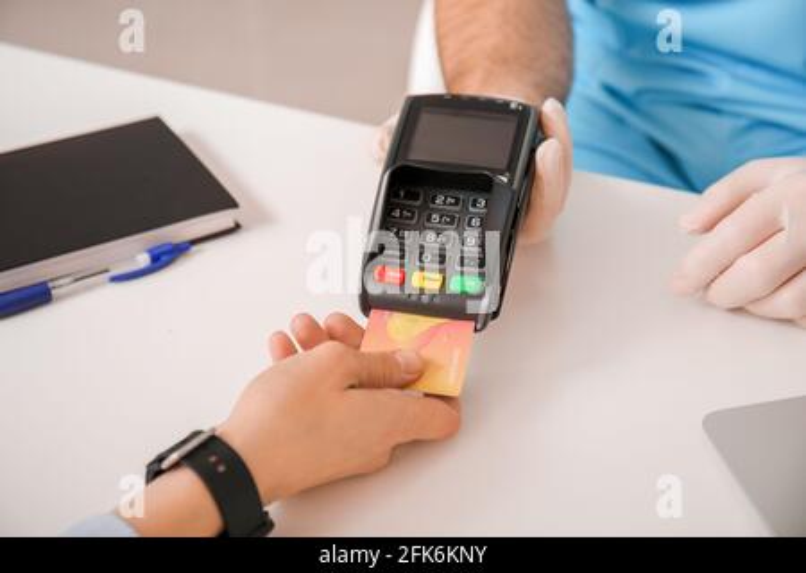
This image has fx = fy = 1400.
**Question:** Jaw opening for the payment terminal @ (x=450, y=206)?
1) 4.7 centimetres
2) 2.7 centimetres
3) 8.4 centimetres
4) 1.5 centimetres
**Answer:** 3

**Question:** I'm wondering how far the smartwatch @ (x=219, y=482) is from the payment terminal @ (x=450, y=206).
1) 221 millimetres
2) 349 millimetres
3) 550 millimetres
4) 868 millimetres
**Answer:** 1

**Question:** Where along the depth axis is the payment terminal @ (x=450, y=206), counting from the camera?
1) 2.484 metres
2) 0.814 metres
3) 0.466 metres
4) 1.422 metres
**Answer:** 2

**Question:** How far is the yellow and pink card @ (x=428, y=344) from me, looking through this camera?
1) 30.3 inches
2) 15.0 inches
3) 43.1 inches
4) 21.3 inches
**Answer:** 1

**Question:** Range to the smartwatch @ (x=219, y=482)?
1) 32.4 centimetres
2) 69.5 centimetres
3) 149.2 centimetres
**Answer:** 2

